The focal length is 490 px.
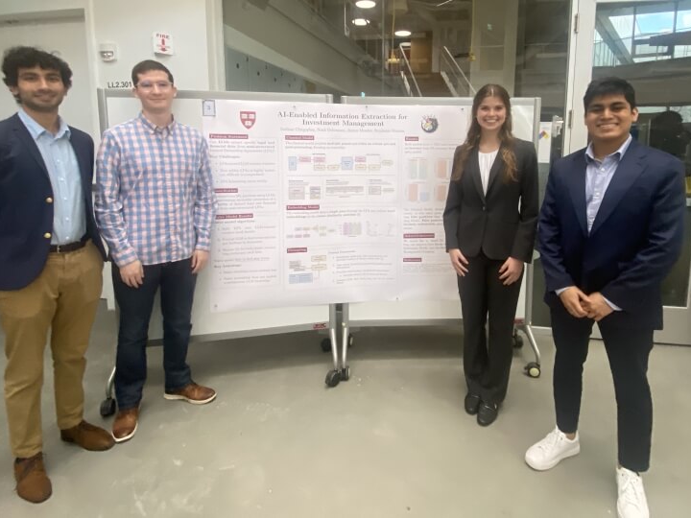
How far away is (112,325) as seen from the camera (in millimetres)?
3805

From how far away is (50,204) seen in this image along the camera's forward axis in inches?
72.9

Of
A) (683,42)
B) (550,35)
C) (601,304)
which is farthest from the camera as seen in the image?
(550,35)

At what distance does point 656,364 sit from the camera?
3.12 m

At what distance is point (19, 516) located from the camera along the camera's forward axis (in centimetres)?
179

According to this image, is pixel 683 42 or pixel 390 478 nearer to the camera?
pixel 390 478

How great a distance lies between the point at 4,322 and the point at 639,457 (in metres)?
2.44

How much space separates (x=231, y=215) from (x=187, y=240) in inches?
14.4

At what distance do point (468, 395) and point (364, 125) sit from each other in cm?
156

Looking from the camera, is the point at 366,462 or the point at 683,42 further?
the point at 683,42

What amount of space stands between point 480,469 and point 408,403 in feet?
1.95

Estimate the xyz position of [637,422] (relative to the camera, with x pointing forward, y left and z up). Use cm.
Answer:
(181, -107, -60)

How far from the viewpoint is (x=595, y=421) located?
7.96 feet

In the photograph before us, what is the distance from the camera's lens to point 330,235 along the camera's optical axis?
284cm

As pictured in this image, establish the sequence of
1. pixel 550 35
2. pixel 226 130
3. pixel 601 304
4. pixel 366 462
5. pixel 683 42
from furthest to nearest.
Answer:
1. pixel 550 35
2. pixel 683 42
3. pixel 226 130
4. pixel 366 462
5. pixel 601 304

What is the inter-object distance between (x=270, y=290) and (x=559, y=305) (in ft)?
5.04

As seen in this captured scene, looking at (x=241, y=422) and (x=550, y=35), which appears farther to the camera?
(x=550, y=35)

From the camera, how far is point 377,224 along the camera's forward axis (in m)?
2.88

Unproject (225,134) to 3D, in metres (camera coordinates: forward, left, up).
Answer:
(2.57, 0.63, 0.65)

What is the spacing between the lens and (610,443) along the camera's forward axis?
2.24 m

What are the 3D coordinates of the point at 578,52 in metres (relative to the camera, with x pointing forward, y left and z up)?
(3.35, -1.58, 1.40)

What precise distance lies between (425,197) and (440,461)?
57.1 inches

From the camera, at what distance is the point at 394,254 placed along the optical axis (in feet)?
9.58
